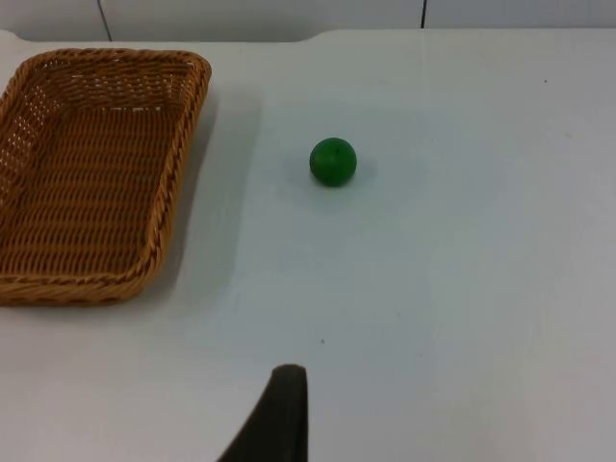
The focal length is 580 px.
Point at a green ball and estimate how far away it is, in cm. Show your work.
Pixel: (332, 156)
Edge pixels: (333, 138), (333, 186)
Apparent size = 186 - 138 = 48 px
True size ≈ 4.5 cm
Distance from the camera = focal length × true size / apparent size = 580 × 4.5 / 48 = 54.4 cm
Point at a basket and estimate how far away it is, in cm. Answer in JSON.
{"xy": [97, 122], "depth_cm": 60.5}
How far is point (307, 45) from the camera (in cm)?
71.1
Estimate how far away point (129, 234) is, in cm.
50.3
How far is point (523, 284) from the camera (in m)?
0.471
